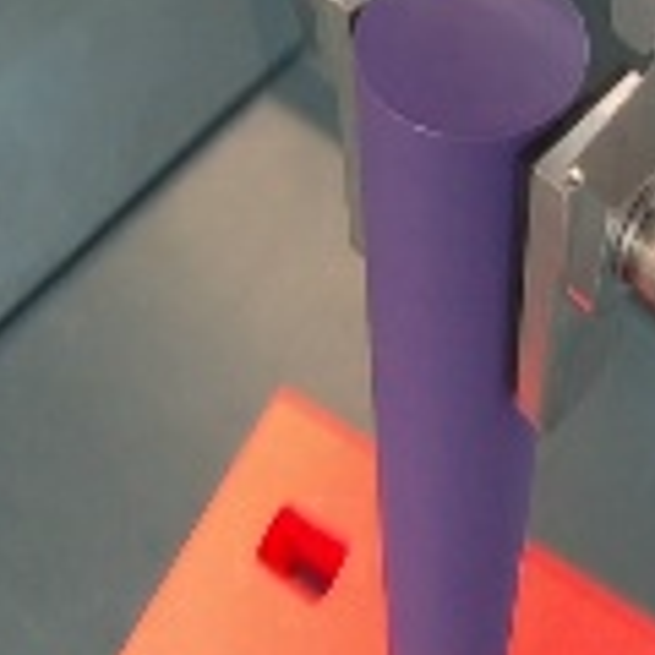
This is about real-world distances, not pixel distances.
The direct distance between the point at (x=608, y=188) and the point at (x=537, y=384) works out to 3.0 cm.
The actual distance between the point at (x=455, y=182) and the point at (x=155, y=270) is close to 41.7 cm.
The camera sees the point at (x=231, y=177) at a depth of 54.9 cm.
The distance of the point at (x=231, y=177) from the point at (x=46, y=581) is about 21.7 cm.
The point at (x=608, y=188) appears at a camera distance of 10.8 cm.
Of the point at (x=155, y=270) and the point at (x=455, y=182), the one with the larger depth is the point at (x=155, y=270).
